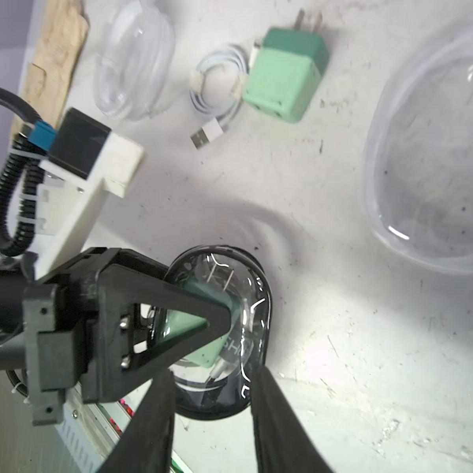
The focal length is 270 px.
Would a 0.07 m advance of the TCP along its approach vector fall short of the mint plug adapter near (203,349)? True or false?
false

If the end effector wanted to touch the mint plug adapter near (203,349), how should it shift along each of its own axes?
0.005 m left, 0.053 m down, 0.059 m forward

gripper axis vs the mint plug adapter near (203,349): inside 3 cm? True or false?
false

